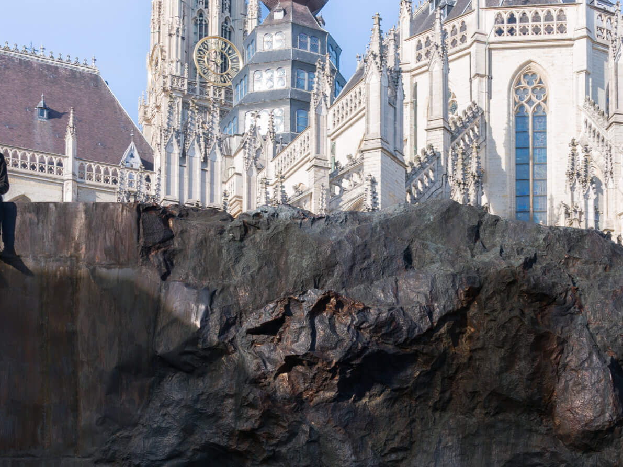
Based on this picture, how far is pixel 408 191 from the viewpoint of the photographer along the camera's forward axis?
36.3 metres

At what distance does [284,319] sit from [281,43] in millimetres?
54717

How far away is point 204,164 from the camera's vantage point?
47697 millimetres

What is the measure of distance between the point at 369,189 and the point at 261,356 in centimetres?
2533

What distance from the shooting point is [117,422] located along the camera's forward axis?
402 inches

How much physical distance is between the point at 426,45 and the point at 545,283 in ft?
118

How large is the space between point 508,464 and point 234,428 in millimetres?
2583

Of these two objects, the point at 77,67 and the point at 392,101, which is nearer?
the point at 392,101

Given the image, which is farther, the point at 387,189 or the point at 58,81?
the point at 58,81

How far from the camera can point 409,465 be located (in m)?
10.0

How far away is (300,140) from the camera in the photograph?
45.1 meters

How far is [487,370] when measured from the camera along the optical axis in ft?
33.2

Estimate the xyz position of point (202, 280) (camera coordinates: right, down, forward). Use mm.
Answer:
(-1066, 462, 10603)

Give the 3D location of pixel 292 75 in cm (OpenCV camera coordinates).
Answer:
(-109, -906, 6239)

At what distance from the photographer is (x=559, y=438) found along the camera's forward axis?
1002 centimetres

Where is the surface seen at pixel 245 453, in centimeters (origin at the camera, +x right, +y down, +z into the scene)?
(-62, 205, 1006)

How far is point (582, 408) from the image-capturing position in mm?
9925

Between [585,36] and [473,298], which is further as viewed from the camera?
[585,36]

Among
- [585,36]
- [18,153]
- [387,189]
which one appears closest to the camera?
[387,189]

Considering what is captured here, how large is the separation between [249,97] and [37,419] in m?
54.3

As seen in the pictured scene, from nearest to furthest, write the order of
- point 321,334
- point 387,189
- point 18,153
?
point 321,334, point 387,189, point 18,153

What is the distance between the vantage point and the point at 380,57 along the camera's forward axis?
3726 cm

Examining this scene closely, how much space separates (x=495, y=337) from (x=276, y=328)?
207cm
